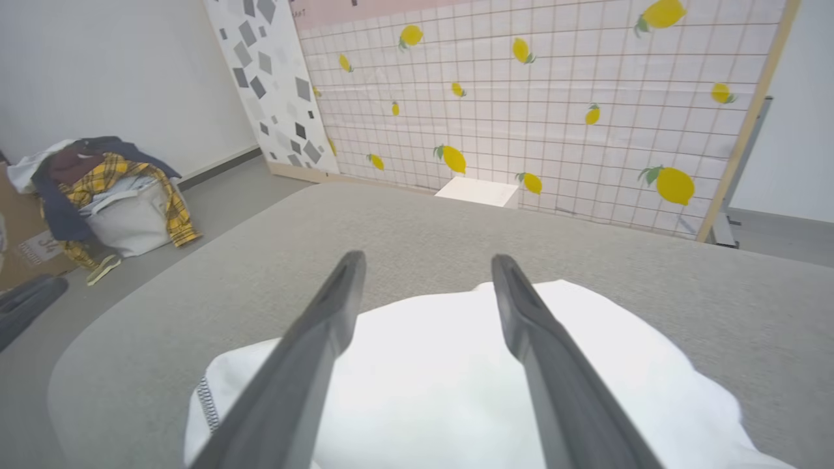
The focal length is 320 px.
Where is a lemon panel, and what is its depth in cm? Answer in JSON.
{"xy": [554, 98], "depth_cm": 78.8}
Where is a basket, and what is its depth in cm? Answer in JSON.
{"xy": [128, 228], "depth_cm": 119.2}
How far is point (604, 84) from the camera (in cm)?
71.7
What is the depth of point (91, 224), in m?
1.121
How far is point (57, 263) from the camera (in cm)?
120.6
